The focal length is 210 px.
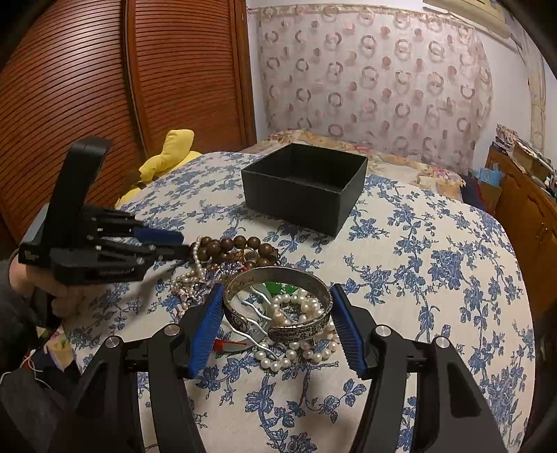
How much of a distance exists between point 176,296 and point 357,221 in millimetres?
223

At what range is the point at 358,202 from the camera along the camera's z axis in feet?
0.94

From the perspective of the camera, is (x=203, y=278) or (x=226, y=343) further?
(x=203, y=278)

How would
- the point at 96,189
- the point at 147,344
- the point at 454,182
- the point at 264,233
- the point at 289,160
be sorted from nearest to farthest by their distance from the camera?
the point at 147,344
the point at 264,233
the point at 289,160
the point at 96,189
the point at 454,182

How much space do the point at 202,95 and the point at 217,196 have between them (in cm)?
93.6

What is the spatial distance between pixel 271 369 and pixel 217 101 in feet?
4.16

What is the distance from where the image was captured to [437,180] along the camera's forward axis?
915 millimetres

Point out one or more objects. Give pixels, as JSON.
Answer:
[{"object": "wavy silver wire", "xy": [254, 324]}, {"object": "silver bangle", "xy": [278, 306]}]

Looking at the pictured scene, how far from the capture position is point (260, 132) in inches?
86.85

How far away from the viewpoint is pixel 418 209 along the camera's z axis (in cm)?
26.9

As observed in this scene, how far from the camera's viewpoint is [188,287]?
0.598ft

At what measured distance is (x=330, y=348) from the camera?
14.0 centimetres

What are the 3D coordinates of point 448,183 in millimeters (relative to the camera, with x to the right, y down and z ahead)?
(959, -290, 890)

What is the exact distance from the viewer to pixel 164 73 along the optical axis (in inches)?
25.67

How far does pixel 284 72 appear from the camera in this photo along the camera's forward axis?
5.558 feet

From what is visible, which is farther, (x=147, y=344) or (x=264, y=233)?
(x=264, y=233)

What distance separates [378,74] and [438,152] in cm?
89.8

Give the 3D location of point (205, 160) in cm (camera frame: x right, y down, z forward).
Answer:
(-16.8, -17.3, 46.1)
